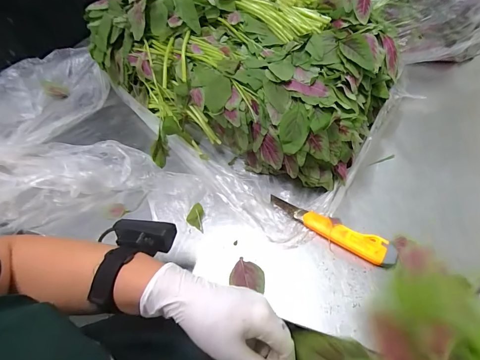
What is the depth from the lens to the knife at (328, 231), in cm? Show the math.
Opposite edges: (270, 200), (396, 258)
Physical span parallel to the image plane ≈ 21.3 cm
Span in pixels = √((396 − 270)² + (258 − 200)²) = 139 px
Focal length ≈ 300 px
Distance = focal length × physical span ÷ span in pixels = 300 × 21.3 ÷ 139 = 46.0 cm
